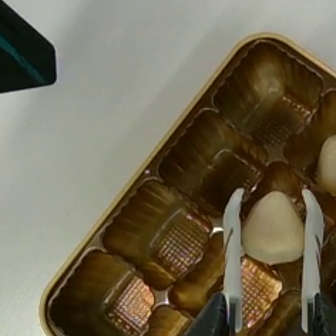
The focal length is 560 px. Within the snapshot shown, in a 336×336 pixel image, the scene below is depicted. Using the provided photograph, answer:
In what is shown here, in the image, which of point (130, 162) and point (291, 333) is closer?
point (291, 333)

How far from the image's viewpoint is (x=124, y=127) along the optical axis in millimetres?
343

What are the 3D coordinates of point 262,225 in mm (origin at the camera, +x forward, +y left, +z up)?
(244, -42, -25)

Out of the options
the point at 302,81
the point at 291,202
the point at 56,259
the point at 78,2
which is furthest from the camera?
the point at 78,2

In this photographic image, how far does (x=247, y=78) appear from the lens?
285 millimetres

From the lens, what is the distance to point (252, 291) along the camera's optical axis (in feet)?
0.887

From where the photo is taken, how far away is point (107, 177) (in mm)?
339

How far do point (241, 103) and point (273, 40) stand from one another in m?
0.036

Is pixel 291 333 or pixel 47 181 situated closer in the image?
pixel 291 333

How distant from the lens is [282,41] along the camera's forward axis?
0.267 m

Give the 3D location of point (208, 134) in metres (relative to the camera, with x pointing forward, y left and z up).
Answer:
(0.287, -0.021, 0.017)

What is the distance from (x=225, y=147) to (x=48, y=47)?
5.04 inches

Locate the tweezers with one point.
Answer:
[236,262]

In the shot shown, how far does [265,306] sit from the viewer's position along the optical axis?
0.872ft

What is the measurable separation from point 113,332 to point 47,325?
0.097 feet

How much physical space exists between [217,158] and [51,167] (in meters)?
0.109

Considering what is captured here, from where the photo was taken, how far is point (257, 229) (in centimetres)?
24.5

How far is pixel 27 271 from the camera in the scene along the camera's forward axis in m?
0.340
